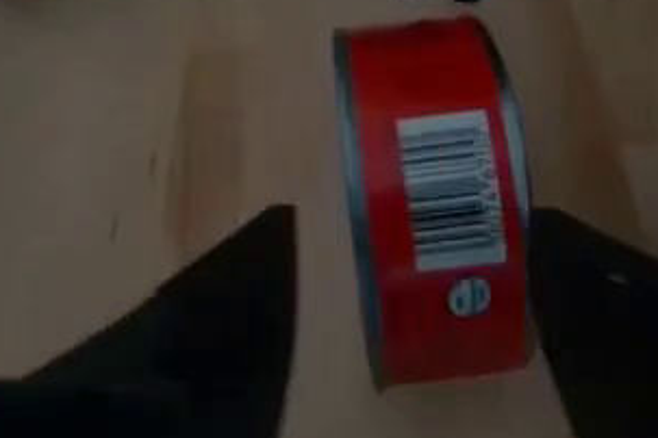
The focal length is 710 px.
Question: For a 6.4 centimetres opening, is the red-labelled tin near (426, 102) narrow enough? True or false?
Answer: True.

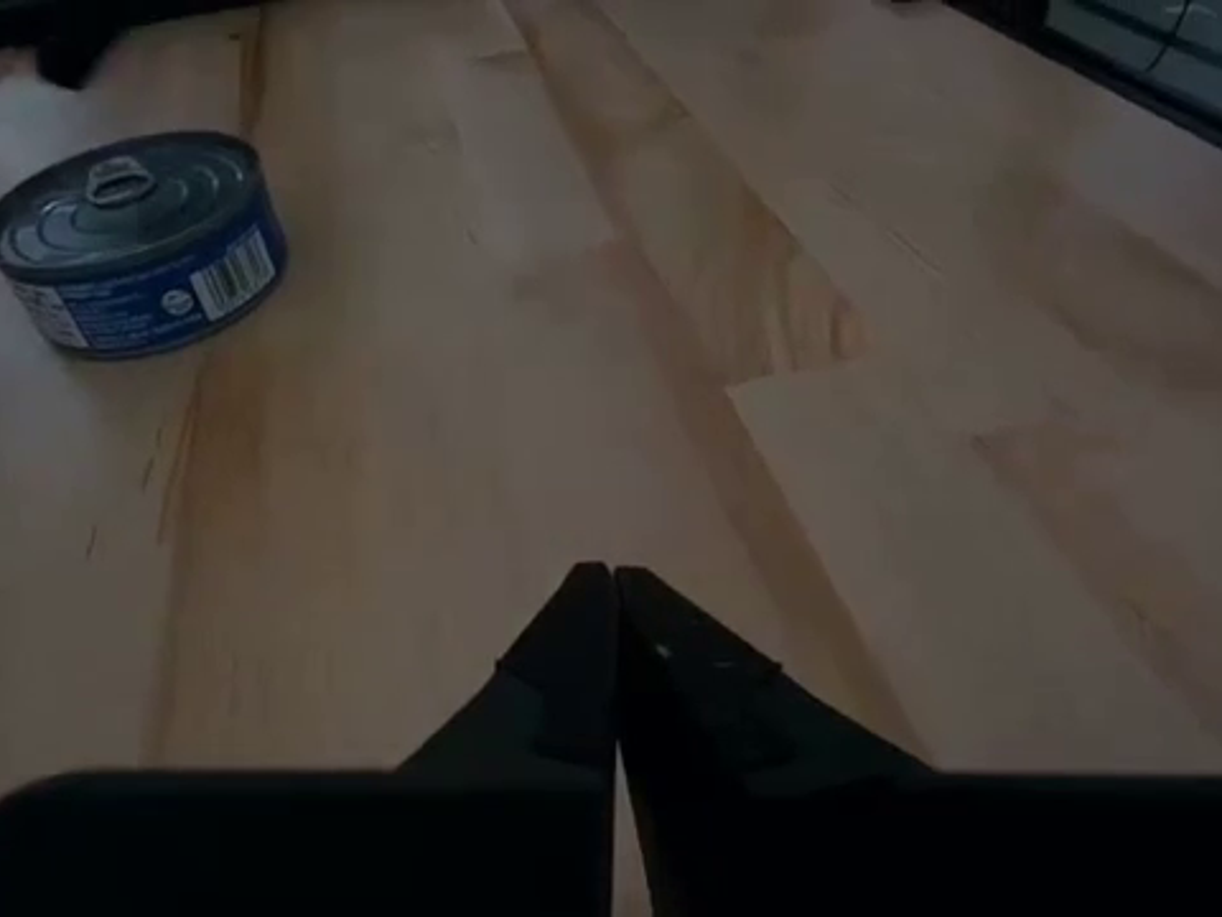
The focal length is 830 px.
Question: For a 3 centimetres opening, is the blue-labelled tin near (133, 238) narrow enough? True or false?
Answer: False.

